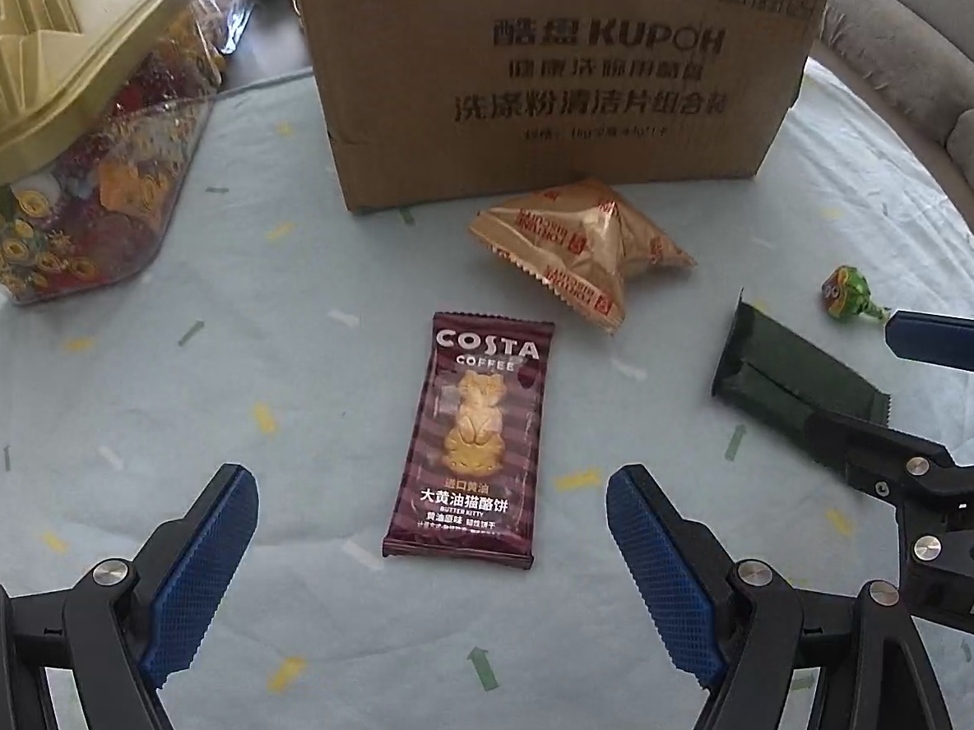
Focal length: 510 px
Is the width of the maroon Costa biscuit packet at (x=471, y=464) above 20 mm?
Yes
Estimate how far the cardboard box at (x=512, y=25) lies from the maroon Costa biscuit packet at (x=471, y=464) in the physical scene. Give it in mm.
154
